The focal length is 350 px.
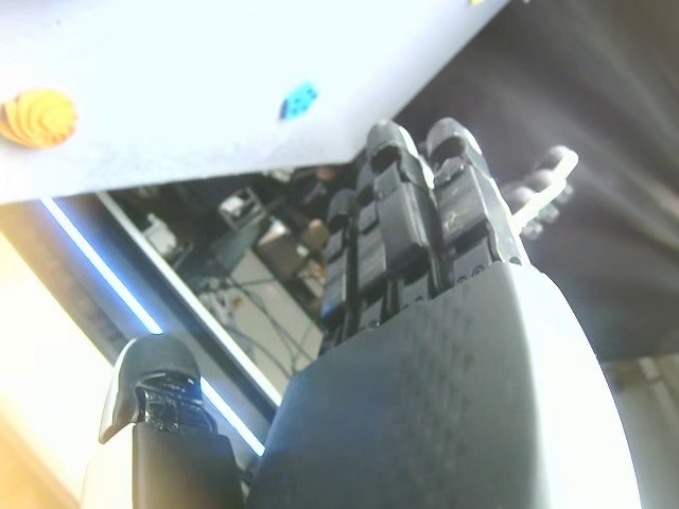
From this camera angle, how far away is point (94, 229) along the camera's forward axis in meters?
0.507

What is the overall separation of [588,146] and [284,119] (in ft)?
2.533

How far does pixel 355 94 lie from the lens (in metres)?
0.543

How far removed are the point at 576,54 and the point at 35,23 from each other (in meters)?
0.929

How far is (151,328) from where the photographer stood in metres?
0.474

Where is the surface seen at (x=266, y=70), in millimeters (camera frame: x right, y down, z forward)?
(-95, -196, 340)

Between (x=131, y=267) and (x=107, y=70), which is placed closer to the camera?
(x=107, y=70)

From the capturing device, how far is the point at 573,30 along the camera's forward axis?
2.400 ft

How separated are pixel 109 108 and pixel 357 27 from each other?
277mm

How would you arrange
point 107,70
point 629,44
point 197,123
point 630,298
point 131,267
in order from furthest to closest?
point 630,298 > point 629,44 > point 131,267 > point 197,123 > point 107,70

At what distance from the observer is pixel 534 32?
74.1 cm

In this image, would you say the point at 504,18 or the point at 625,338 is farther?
the point at 625,338

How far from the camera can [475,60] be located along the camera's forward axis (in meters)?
0.776

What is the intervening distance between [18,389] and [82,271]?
16.3 centimetres

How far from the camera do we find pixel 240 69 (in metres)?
0.313

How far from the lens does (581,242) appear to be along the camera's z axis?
97.7cm

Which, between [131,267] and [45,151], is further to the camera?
[131,267]

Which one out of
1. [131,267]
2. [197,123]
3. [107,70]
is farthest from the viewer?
[131,267]

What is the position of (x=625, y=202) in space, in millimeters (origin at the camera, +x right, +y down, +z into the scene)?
(680, -179, 901)

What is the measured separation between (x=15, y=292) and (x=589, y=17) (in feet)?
3.580

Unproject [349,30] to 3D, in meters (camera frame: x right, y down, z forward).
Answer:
(-0.016, -0.266, 0.384)

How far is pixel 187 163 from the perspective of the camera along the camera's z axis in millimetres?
365

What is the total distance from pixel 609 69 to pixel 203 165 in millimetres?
875
